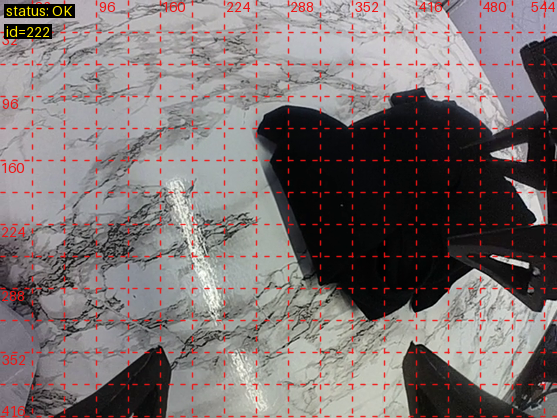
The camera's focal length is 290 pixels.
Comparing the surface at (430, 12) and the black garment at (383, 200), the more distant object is the surface at (430, 12).
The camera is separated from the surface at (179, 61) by 23.5 cm.
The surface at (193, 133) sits 22.7 cm from the camera.
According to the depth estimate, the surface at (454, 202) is 26.0 cm from the camera.
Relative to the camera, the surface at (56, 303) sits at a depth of 16.4 cm.
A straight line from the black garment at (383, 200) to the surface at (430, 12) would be 50.3 cm long.
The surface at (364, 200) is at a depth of 20.0 cm.
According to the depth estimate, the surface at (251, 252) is 22.4 cm from the camera.
